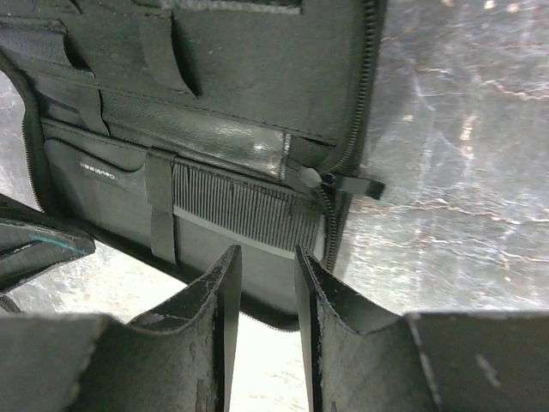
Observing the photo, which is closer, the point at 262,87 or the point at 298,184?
the point at 262,87

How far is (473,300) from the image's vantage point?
0.525 feet

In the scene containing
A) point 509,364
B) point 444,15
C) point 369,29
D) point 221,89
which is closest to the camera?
point 509,364

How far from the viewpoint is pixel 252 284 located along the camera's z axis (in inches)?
8.05

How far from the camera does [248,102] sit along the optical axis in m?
0.15

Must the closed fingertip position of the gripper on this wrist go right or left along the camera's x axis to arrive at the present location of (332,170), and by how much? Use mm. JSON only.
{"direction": "right", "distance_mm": 28}

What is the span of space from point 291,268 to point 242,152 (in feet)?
0.23

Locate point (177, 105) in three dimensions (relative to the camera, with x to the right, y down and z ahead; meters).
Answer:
(-0.047, -0.051, 0.167)

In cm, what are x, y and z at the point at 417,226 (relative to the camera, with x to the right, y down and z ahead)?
(6.8, 0.9, 15.7)

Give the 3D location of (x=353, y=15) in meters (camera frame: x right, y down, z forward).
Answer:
(0.024, -0.058, 0.100)

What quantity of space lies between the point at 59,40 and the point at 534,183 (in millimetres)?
225

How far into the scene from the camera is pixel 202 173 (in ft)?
0.60

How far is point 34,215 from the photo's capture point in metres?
0.23

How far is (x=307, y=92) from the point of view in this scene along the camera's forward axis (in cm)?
13.0

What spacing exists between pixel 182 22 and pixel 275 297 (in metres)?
0.15

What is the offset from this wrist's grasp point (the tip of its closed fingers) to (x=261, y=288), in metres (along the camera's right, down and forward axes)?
(-0.005, 0.029, 0.054)

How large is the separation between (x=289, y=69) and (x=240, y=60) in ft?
0.07

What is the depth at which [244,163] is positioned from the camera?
0.17 m

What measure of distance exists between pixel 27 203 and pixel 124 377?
1.033 ft

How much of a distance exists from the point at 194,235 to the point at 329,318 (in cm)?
14.5

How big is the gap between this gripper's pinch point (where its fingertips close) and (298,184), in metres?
0.04

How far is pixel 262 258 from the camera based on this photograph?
0.628ft

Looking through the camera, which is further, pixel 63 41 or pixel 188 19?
pixel 63 41

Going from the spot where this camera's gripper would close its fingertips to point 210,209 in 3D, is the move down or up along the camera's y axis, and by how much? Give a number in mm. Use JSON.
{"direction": "up", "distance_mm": 20}

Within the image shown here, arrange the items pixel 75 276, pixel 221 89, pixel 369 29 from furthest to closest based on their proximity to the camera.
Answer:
pixel 75 276
pixel 221 89
pixel 369 29

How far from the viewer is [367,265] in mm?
176

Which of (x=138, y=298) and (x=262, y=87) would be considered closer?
(x=262, y=87)
